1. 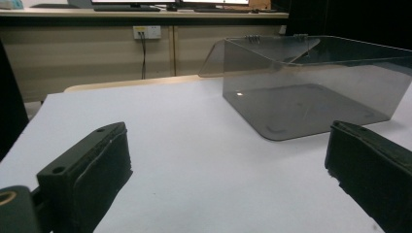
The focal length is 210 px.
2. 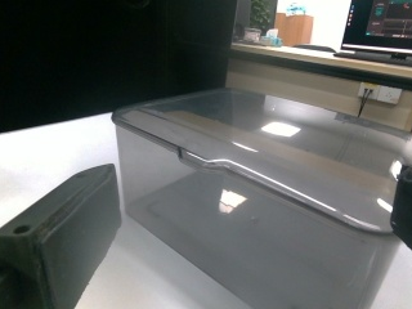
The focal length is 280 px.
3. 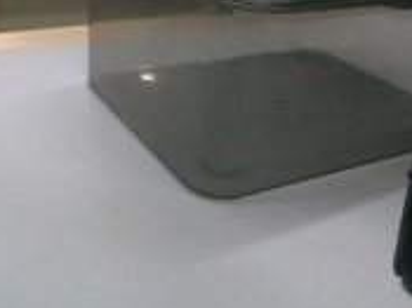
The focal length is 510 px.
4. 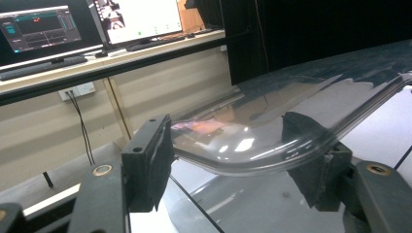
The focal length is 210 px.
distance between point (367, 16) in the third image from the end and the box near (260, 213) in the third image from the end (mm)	1751
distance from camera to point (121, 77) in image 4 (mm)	1306
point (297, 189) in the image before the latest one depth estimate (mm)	280
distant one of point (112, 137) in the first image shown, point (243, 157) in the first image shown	point (243, 157) in the first image shown
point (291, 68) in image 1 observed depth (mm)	215
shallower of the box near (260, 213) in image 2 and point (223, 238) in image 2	box near (260, 213) in image 2
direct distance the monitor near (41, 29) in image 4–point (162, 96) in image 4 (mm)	824
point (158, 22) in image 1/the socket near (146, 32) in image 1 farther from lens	socket near (146, 32) in image 1
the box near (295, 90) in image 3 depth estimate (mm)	243
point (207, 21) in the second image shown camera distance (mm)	1299
